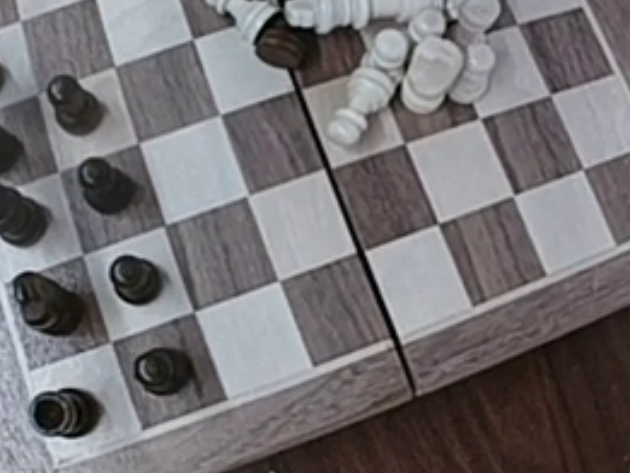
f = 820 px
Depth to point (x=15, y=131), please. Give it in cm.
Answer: 27.7
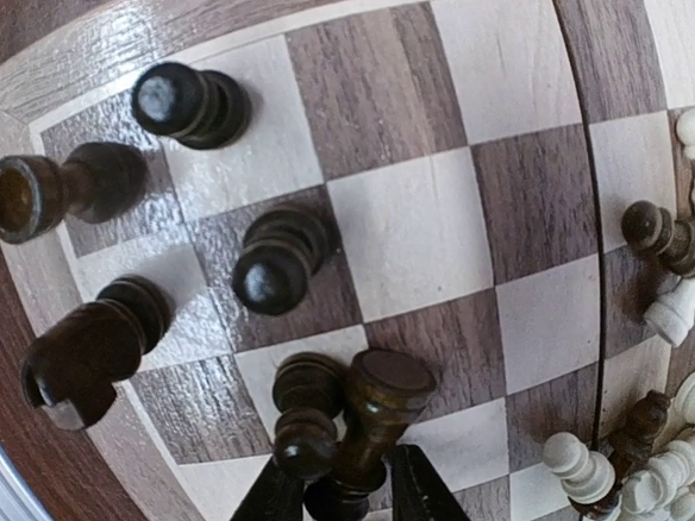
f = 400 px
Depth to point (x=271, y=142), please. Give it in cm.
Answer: 7.4
